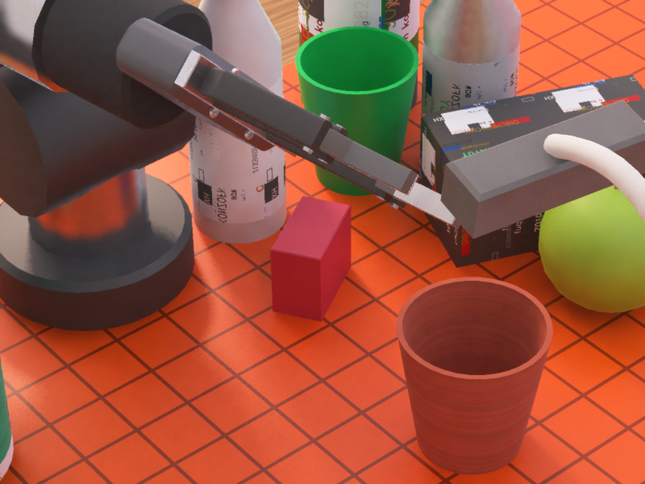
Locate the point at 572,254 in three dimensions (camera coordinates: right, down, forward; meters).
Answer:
(0.136, 0.007, 1.073)

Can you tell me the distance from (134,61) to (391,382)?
28.3cm

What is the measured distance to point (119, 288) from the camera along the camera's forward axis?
42.82 inches

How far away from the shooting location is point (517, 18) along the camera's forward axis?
3.807ft

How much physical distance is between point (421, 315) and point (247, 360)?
0.120 m

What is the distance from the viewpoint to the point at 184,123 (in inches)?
42.35

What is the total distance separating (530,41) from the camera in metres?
1.334

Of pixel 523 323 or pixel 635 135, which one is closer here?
pixel 635 135

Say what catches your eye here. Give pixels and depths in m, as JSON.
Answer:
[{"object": "cup", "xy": [359, 70], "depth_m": 1.211}]

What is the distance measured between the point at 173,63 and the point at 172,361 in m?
0.272

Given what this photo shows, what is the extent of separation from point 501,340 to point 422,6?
1.331 ft

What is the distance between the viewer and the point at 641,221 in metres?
1.067

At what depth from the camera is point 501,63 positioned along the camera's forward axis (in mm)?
1161

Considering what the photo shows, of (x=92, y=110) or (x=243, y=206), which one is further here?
(x=243, y=206)

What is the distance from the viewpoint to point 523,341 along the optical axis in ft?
3.334

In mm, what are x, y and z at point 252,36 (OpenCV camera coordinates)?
(-38, -113, 1090)

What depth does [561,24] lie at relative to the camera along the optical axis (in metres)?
1.350

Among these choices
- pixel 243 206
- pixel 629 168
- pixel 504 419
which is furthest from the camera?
pixel 243 206
